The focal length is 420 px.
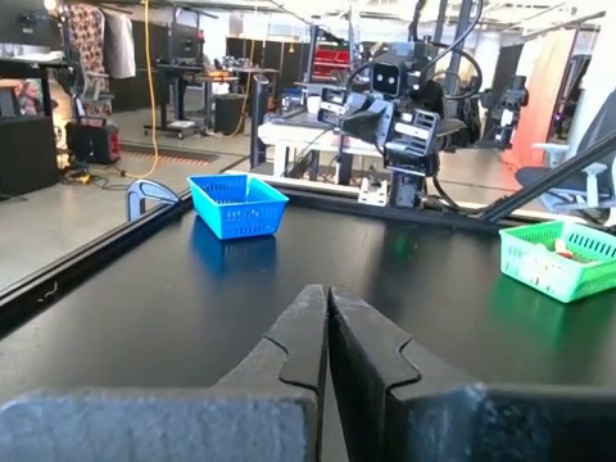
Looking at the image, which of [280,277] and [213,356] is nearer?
[213,356]

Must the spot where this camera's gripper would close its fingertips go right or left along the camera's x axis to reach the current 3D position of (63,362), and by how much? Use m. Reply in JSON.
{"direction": "left", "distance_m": 0.203}

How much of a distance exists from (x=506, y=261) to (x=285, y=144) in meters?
1.37

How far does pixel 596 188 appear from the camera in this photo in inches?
99.86

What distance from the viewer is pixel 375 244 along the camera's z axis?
24.30 inches

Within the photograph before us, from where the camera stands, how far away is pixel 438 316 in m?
0.45

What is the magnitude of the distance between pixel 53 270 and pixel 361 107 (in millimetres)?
433

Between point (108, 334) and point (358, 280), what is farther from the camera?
point (358, 280)

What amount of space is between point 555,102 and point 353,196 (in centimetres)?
426.6

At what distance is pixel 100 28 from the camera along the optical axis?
413.9cm

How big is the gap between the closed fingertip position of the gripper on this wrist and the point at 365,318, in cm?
2.7

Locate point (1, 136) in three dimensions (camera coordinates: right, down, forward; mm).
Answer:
(-2311, -713, 3023)

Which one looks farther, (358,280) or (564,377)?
(358,280)

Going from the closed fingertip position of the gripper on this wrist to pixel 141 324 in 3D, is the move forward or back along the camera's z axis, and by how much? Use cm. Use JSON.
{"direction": "forward", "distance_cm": 27.2}

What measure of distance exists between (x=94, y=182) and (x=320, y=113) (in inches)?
139.39

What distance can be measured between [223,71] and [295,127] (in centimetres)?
363.4

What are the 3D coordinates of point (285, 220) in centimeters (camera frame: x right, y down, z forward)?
(-3.7, -1.8, 67.8)

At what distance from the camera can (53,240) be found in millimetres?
2455

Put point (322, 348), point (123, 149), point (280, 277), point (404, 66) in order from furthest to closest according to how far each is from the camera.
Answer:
point (123, 149) > point (404, 66) > point (280, 277) > point (322, 348)

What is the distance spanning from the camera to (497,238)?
684 mm

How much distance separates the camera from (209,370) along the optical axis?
1.089 ft

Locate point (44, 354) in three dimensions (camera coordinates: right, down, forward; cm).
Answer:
(-21.7, 10.2, 32.9)

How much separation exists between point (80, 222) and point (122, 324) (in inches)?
108.87

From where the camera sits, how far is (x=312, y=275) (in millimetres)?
507

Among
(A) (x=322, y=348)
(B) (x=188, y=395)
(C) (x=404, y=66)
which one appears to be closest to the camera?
(B) (x=188, y=395)

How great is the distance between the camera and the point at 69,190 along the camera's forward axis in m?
3.36

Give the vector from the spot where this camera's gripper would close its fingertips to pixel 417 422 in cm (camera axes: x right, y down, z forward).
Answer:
(0.8, 0.3, -5.9)
